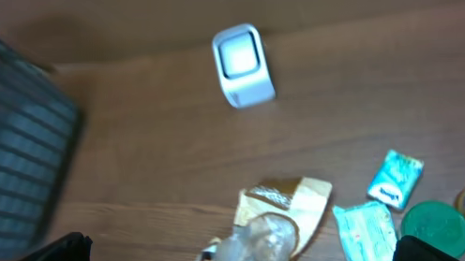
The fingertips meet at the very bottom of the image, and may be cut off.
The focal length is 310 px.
Question: How far apart are the jaw tips and the teal packet at column 398, row 173? Report lengths in centimetres. Just the number.
Answer: 38.7

